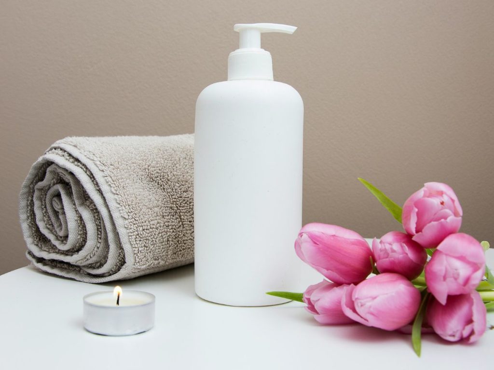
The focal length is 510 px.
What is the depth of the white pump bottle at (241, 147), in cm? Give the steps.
Opposite edges: (250, 22), (247, 305)
Actual size ≈ 24.6 cm
Size in pixels = √((250 − 247)² + (305 − 22)²) = 283 px
Depth = focal length × actual size / size in pixels = 510 × 24.6 / 283 = 44.3 cm
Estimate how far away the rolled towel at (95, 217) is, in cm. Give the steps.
Opposite edges: (18, 212), (193, 212)
Actual size ≈ 17.8 cm
Size in pixels = 193 − 18 = 175 px
Depth = focal length × actual size / size in pixels = 510 × 17.8 / 175 = 51.9 cm
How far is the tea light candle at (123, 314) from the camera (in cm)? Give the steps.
Opposite edges: (82, 313), (155, 313)
Actual size ≈ 5.3 cm
Size in pixels = 155 − 82 = 73 px
Depth = focal length × actual size / size in pixels = 510 × 5.3 / 73 = 37.0 cm
